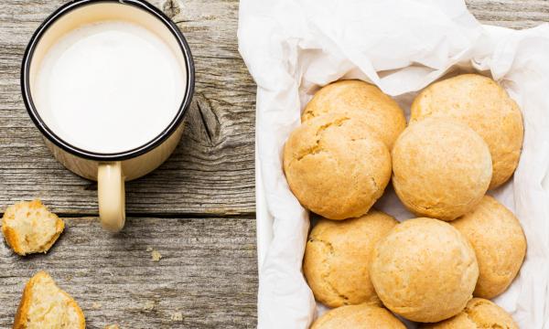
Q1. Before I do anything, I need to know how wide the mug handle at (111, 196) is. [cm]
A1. 1.3 cm.

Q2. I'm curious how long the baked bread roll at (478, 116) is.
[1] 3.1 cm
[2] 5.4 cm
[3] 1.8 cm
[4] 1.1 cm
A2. 2

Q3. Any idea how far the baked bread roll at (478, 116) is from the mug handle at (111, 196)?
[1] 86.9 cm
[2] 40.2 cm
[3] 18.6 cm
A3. 3

